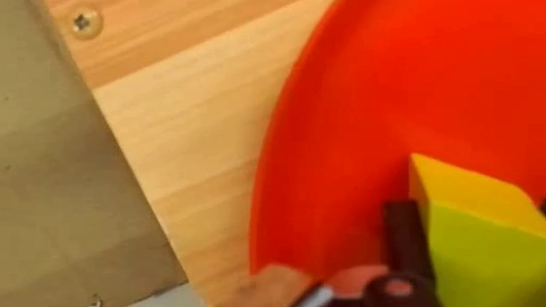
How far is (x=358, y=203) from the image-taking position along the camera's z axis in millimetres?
184

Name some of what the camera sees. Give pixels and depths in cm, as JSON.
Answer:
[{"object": "block", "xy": [497, 285], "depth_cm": 14.6}]

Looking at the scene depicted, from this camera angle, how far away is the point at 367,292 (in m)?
0.125

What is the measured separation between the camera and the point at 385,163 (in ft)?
0.596

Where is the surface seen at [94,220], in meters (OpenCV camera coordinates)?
(-0.066, 0.025, 0.298)

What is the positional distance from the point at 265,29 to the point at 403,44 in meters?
0.032

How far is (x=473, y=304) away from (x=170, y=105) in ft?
0.275

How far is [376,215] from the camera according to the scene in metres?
0.185

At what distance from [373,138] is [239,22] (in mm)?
40

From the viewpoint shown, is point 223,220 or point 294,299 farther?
point 223,220

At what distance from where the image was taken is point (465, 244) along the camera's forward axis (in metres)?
0.146

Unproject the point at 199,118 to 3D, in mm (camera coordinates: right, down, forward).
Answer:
(-17, -8, 187)

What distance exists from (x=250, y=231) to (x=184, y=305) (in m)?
0.123

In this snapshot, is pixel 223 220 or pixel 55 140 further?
pixel 55 140

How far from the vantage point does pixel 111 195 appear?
29.5 cm

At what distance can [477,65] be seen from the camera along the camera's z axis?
0.571ft

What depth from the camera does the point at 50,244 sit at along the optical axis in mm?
302
